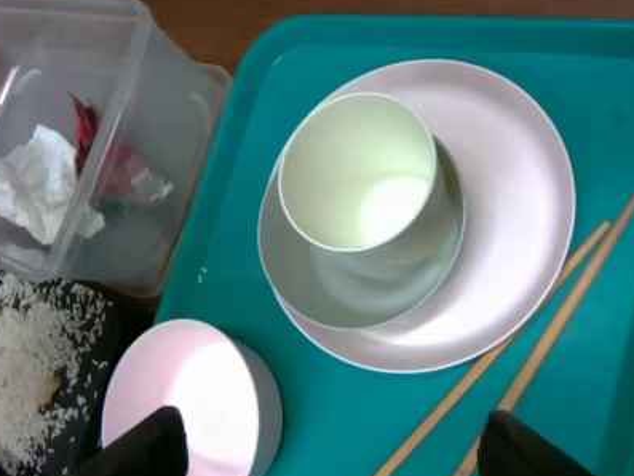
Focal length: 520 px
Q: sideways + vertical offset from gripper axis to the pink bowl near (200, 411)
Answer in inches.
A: 3.4 in to the left / 6.6 in down
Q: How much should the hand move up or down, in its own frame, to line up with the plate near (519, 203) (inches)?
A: 0.9 in down
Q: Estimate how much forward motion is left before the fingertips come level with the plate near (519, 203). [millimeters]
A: 195 mm
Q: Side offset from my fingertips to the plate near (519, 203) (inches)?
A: 4.0 in to the right
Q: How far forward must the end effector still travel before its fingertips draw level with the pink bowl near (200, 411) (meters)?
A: 0.192 m
